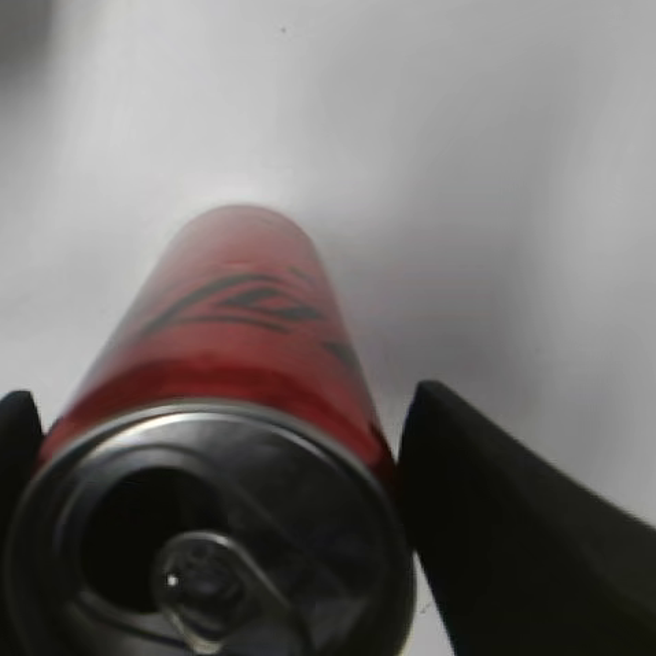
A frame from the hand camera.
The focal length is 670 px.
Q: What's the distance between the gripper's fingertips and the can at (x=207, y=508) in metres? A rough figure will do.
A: The fingertips are 0.04 m from the can at (x=207, y=508).
